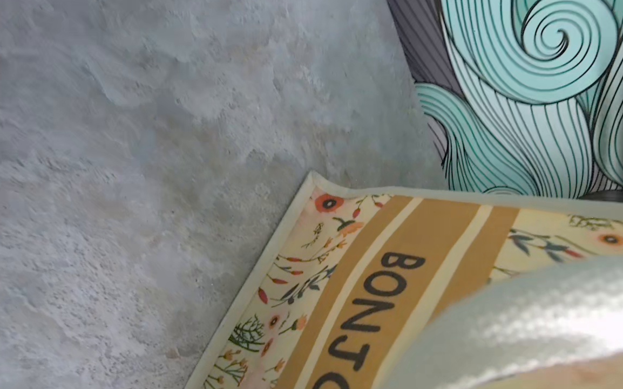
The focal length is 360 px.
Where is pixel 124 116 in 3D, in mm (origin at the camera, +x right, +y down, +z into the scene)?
(-104, -41, 235)

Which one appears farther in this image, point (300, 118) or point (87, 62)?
point (300, 118)

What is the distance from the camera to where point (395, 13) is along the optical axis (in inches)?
19.55

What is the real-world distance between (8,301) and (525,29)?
1.748ft

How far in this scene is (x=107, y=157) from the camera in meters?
0.23

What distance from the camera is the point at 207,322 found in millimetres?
266

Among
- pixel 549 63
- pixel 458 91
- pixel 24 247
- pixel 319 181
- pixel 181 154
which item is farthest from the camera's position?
pixel 458 91

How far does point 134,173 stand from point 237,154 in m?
0.07

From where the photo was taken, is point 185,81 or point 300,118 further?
point 300,118

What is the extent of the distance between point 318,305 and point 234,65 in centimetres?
17.7

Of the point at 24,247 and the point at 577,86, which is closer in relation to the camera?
the point at 24,247

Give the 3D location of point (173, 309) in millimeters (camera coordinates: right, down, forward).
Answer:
(-87, 70, 250)

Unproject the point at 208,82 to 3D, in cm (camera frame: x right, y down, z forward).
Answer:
(-6.9, -7.2, 27.6)

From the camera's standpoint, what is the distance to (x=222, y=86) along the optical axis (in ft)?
0.94

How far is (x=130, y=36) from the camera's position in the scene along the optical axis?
0.24 m

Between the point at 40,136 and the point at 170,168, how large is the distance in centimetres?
6.4

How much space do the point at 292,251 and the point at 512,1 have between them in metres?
0.39

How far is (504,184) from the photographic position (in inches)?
23.88

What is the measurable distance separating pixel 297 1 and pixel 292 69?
0.06m

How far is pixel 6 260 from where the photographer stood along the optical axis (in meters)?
0.19

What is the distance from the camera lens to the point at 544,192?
577mm

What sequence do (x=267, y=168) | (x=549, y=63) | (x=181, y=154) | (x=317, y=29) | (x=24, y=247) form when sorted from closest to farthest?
(x=24, y=247) → (x=181, y=154) → (x=267, y=168) → (x=317, y=29) → (x=549, y=63)

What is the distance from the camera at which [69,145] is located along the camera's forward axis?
21.5cm
